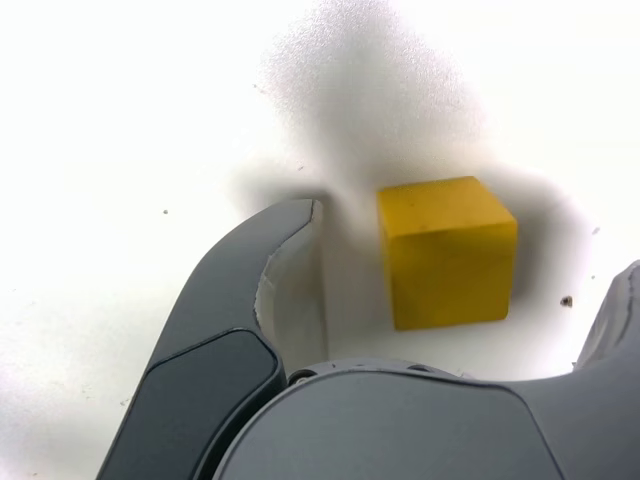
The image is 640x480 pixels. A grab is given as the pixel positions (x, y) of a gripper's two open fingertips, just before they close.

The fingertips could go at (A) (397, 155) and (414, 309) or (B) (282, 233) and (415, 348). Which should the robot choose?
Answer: A

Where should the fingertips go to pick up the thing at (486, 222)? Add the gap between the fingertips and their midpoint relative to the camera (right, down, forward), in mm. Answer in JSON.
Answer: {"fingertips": [[325, 211], [542, 181]], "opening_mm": 81, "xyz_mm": [43, -17, 147]}

